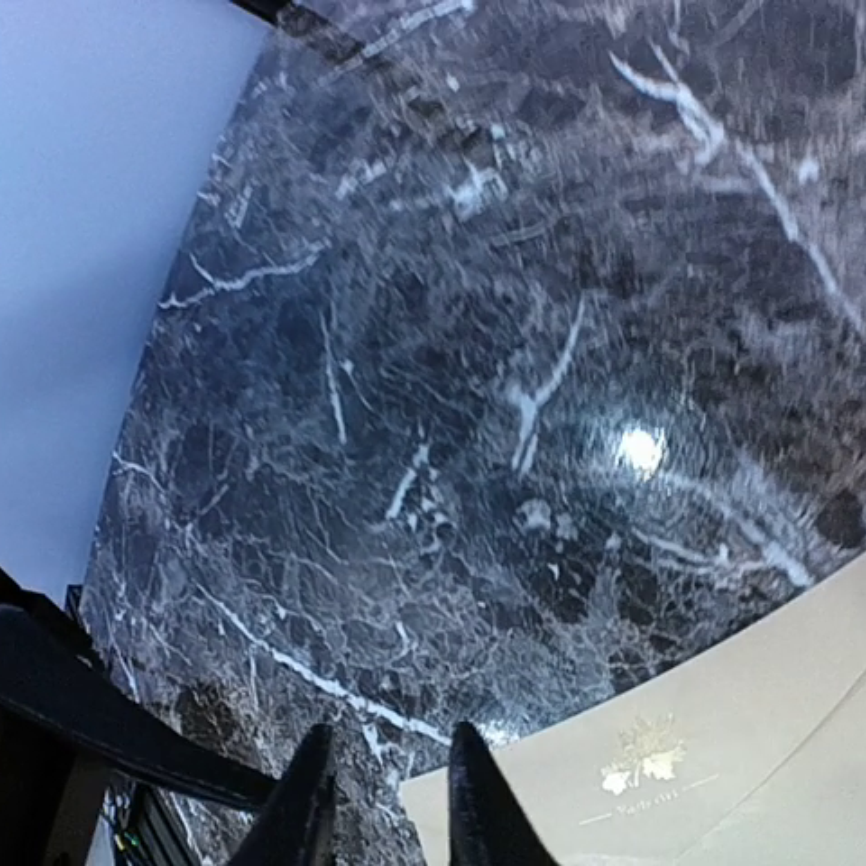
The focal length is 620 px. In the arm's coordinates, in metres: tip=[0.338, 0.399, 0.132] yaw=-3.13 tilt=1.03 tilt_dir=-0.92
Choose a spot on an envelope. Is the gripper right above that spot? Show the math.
Envelope: pixel (816, 740)
Where the gripper would land: (659, 678)
Offset right in the picture ≈ 0.051 m
Offset up in the picture ≈ -0.023 m
Picture right, in the arm's axes = (cos(yaw), sin(yaw)) = (cos(-3.13), sin(-3.13)) = (-1.000, -0.012)
Picture up, in the arm's axes = (-sin(yaw), cos(yaw)) = (0.012, -1.000)
Move = offset right × picture right + offset up × picture up = 0.051 × (-1.000, -0.012) + (-0.023) × (0.012, -1.000) = (-0.051, 0.022) m
New position = tip + move = (0.338, 0.399) + (-0.051, 0.022) = (0.287, 0.421) m
Length of the move = √((-0.051)² + 0.022²) = 0.056 m
Lined up (within 0.02 m)? 0.056 ≥ 0.02, so no
